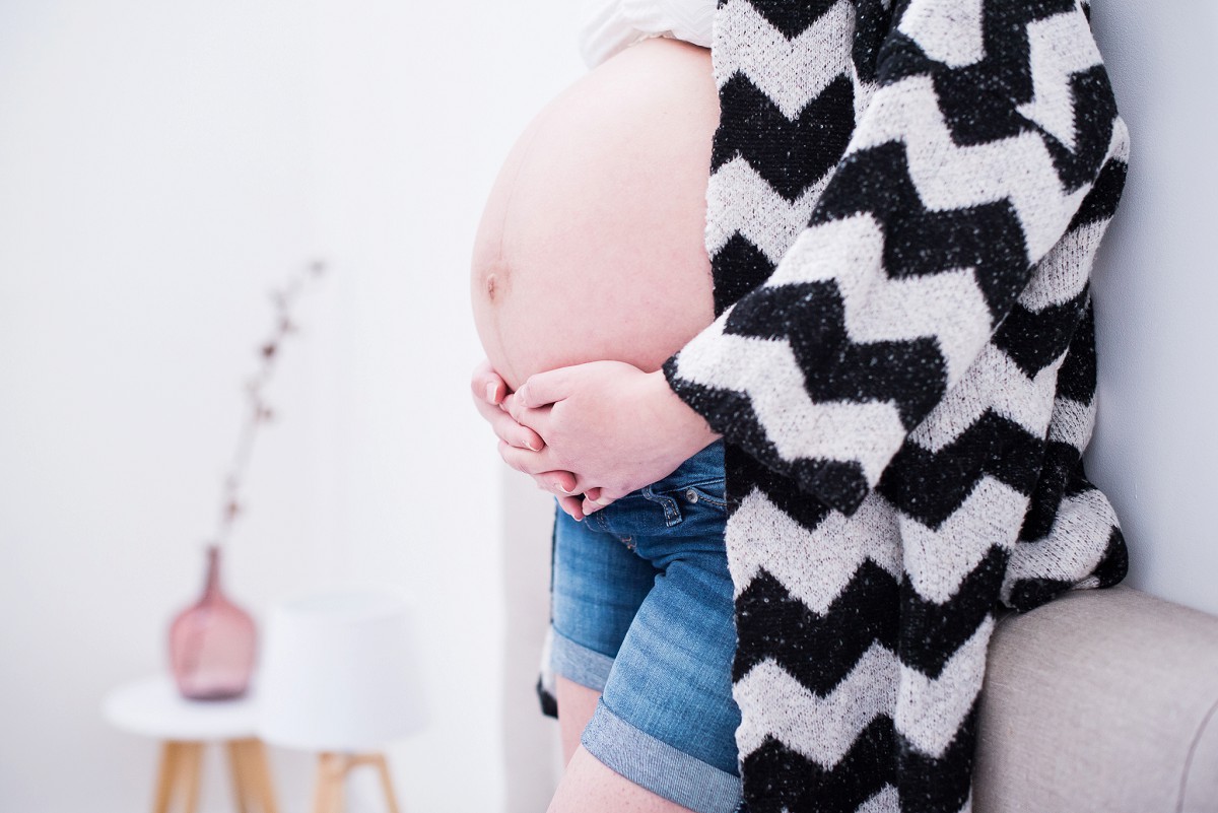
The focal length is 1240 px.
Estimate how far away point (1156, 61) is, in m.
0.747
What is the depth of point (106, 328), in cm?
177.8
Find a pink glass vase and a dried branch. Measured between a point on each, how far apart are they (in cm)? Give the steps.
Pink glass vase: pixel (212, 642), depth ≈ 163.7 cm
Dried branch: pixel (257, 397), depth ≈ 189.6 cm
Gap in the image plane ≈ 32.8 cm
Depth gap = 189.6 - 163.7 = 25.9 cm
Distance = sqrt(gap in the image plane^2 + depth gap^2) = sqrt(32.8^2 + 25.9^2) = 41.8 cm
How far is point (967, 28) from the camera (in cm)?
71.1
